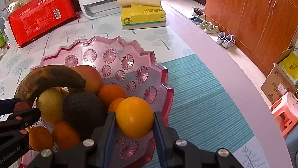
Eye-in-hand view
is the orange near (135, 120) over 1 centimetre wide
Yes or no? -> yes
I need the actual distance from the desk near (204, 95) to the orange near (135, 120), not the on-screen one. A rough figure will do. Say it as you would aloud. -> nineteen centimetres
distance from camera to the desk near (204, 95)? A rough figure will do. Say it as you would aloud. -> twenty-four centimetres
